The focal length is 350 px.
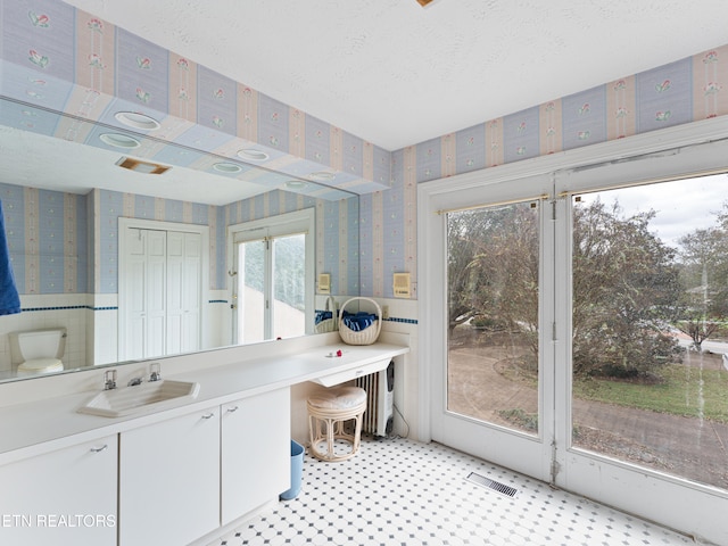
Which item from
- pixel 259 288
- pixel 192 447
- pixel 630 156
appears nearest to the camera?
pixel 192 447

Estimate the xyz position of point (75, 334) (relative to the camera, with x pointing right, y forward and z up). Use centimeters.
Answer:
(-133, 160, -29)

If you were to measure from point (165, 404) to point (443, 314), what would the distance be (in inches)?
74.8

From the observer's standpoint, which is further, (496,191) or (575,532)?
(496,191)

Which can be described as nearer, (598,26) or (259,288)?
(598,26)

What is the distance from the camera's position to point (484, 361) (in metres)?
2.49

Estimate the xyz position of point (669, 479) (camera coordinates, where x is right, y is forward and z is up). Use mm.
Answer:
(1568, 1781, -1060)

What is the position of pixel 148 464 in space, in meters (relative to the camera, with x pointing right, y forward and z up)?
(-0.89, 1.43, -0.79)

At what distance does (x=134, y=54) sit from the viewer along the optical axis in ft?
4.97

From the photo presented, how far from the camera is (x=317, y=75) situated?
1.85 meters

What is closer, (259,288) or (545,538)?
(545,538)

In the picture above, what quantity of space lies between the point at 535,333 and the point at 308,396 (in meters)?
1.65

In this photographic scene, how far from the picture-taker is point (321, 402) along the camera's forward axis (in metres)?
2.38

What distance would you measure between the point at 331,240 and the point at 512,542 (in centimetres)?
220

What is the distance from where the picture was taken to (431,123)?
2.42 metres

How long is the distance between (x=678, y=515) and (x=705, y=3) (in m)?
2.33

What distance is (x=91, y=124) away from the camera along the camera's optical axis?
1.62m

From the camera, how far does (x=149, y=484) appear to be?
4.71 feet

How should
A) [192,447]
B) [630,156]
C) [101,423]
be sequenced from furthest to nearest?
[630,156] > [192,447] > [101,423]

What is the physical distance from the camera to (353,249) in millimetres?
3061

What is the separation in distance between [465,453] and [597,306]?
4.53ft

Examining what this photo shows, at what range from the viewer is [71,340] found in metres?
1.60

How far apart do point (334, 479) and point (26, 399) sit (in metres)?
1.65
